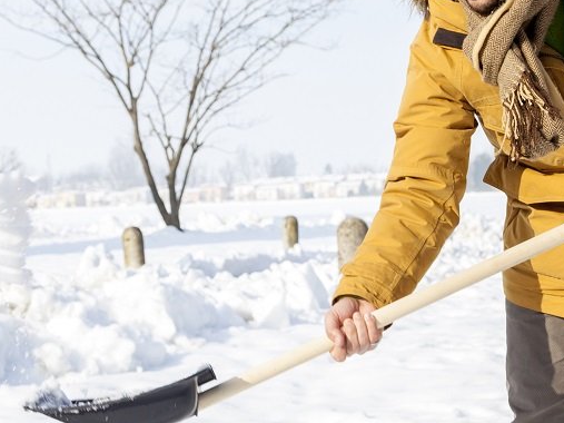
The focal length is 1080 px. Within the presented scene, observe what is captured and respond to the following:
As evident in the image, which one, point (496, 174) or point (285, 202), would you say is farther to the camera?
point (285, 202)

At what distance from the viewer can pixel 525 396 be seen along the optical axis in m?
2.49

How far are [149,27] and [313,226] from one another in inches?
194

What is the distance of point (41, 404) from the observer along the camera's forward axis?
2418 mm

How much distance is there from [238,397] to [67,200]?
1830 inches

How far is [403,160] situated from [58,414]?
0.96 meters

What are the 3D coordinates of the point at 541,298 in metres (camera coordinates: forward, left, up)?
(2.43, -0.59, -0.20)

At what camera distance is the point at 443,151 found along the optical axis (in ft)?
7.92

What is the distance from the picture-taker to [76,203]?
48.9m

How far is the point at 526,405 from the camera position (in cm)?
249

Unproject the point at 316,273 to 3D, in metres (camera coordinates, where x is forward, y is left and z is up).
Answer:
(8.73, -0.28, -0.50)

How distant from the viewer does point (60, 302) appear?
663 centimetres

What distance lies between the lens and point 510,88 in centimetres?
215

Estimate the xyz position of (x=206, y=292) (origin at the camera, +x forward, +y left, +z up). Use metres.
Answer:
(7.81, 0.55, -0.59)

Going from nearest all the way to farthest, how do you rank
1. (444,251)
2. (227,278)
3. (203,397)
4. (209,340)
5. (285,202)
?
(203,397), (209,340), (227,278), (444,251), (285,202)

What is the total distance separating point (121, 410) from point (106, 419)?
0.05 metres

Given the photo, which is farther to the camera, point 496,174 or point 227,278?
point 227,278

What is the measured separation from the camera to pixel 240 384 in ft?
7.37

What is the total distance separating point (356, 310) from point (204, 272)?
8111 mm

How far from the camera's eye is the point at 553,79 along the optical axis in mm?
2242

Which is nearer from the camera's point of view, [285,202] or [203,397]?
[203,397]

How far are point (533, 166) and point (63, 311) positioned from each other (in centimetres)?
455

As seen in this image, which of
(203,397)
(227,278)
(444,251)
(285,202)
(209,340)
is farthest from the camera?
(285,202)
